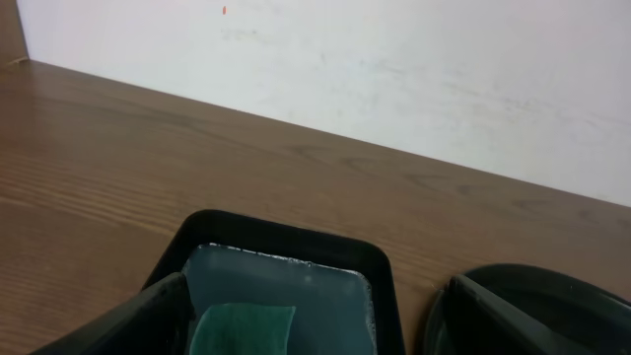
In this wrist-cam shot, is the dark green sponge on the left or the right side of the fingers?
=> Left
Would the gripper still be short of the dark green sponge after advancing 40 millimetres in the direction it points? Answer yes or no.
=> Yes
